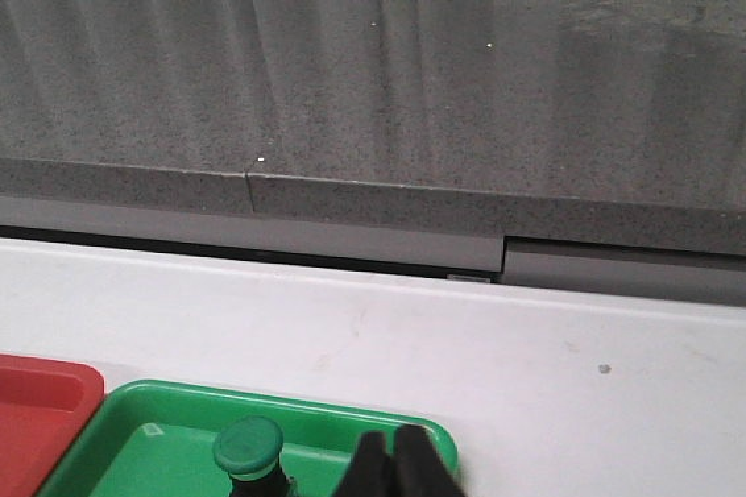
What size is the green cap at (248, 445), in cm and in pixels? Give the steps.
Real size ≈ 3.7 cm
Edges: (229, 473), (268, 419)
Size in pixels = √((268 − 229)² + (473 − 419)²) = 67 px
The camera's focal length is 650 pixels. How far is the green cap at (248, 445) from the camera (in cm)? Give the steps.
Distance = focal length × real size ÷ size in pixels = 650 × 3.7 ÷ 67 = 35.9 cm
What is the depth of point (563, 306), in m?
0.558
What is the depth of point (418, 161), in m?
0.566
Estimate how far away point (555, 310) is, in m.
0.554
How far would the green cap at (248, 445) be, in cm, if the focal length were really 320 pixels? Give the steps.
Distance = focal length × real size ÷ size in pixels = 320 × 3.7 ÷ 67 = 17.7 cm
